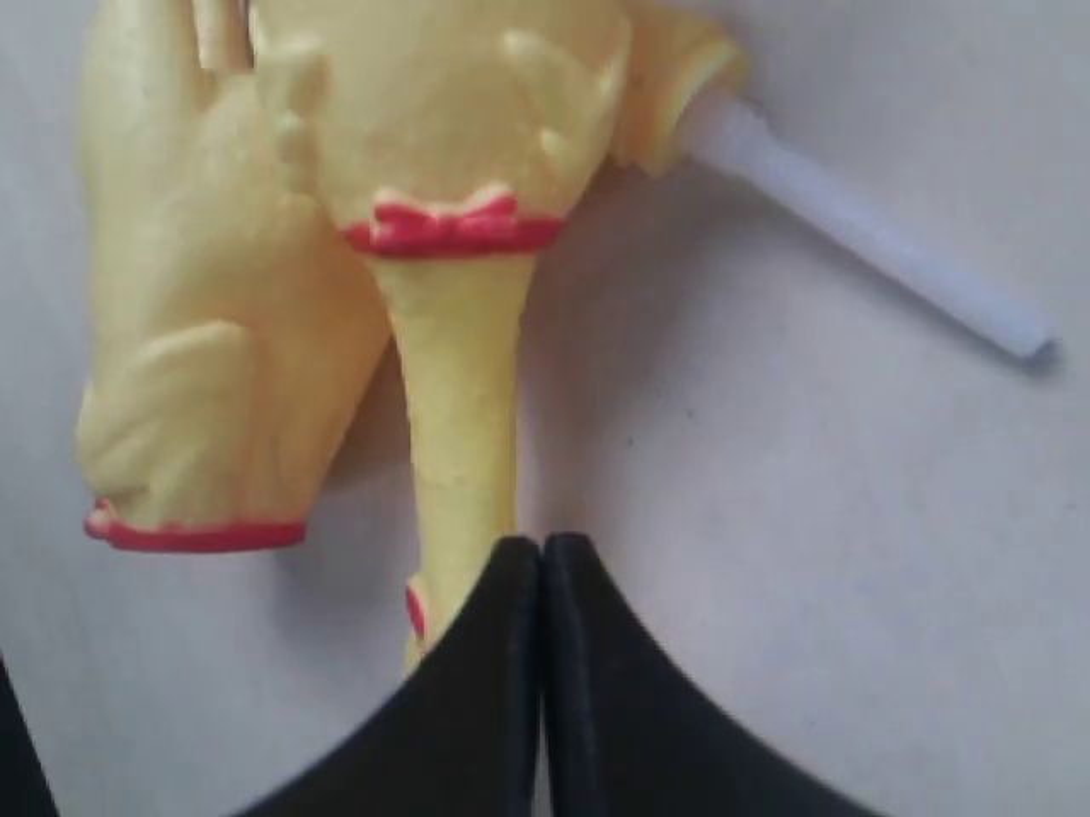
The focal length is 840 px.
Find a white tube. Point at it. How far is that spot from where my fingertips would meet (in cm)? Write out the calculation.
Where the fingertips would meet: pixel (540, 595), depth ≈ 12.0 cm
White tube: pixel (724, 135), depth ≈ 21.7 cm
Ahead = object depth − fingertip depth = 21.7 − 12.0 = 9.7 cm
Right of the fingertips ≈ 4.7 cm
Down from the fingertips ≈ -9.3 cm
Straight-line distance = √(ahead² + right² + down²) = √(9.7² + 4.7² + (-9.3)²) = 14.2 cm
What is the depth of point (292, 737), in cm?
26.8
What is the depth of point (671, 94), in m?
0.204
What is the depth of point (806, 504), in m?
0.220
